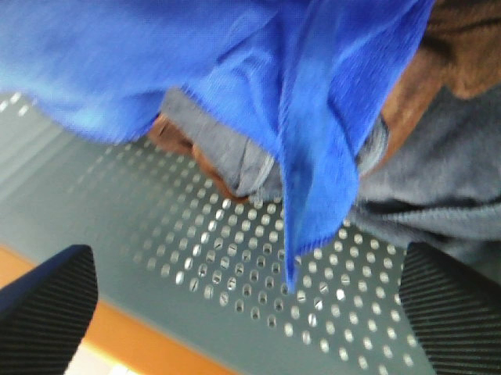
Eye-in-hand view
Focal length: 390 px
Image-space vertical direction needed to move the grey perforated basket at (236, 266) onto the blue plush towel at (236, 70): up or down?
(A) up (B) down
Answer: (A)
With a forward move of 20 centimeters, do the fingertips end up beyond where they'd be level with the grey perforated basket at (236, 266)?
(A) Yes (B) No
Answer: (A)
After a forward step of 5.5 centimeters, would the gripper's fingertips sit beyond the blue plush towel at (236, 70)?
(A) No (B) Yes
Answer: (A)
